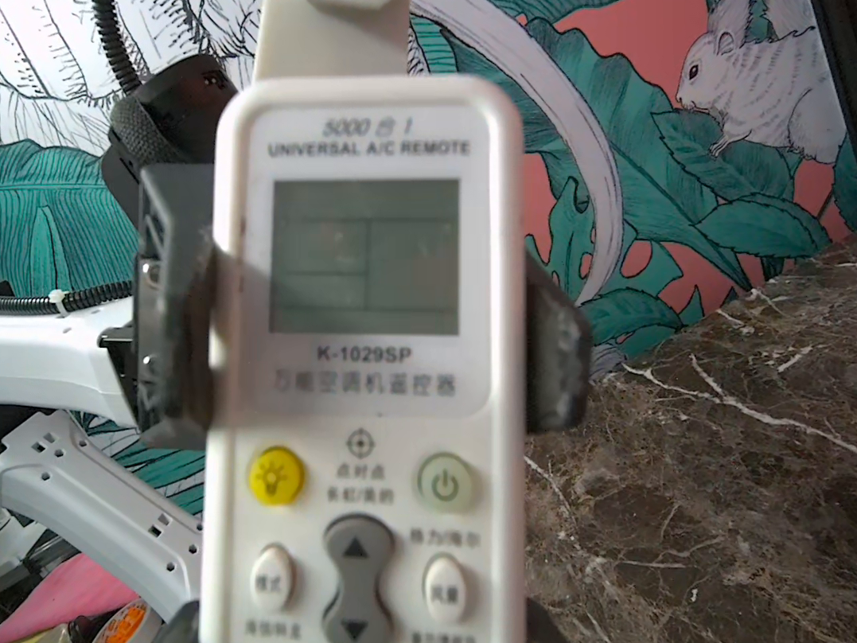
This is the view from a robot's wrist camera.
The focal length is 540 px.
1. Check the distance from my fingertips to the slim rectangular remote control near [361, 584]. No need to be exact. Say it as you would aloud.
Three centimetres
